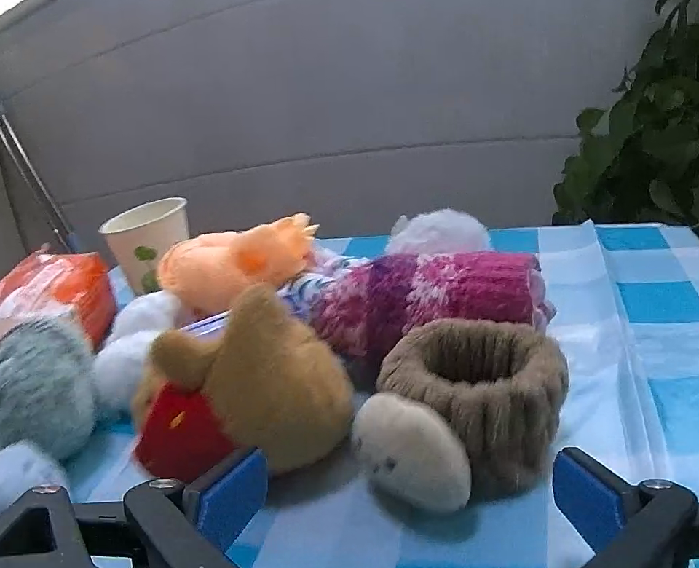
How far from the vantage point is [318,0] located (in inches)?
30.71

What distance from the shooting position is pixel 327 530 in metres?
0.174

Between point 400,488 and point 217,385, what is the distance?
0.236ft

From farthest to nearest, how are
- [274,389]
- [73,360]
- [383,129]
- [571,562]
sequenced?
[383,129] > [73,360] > [274,389] > [571,562]

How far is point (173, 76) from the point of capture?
2.940 feet

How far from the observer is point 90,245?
109.2 cm

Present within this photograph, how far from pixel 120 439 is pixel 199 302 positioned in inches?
3.73

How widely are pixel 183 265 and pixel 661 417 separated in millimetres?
256

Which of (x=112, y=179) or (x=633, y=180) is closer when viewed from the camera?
(x=633, y=180)

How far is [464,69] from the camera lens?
763 mm

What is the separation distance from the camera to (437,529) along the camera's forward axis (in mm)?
166

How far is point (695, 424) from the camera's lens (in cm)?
17.6

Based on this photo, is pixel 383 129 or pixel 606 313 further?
pixel 383 129

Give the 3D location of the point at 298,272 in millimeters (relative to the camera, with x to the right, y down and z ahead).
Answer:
(-29, -7, 304)

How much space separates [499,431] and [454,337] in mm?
48

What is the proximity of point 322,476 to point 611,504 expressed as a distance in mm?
132

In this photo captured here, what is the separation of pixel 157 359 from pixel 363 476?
8.8cm

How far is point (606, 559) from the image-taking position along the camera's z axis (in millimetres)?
62

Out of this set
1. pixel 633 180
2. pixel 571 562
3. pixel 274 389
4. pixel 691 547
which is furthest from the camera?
pixel 633 180

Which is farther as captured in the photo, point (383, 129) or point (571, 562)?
point (383, 129)

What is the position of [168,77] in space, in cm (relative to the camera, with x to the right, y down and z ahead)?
(-33.5, -37.6, 89.9)

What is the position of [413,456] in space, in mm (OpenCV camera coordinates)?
(19, 53, 161)

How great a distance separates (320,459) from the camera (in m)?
0.209
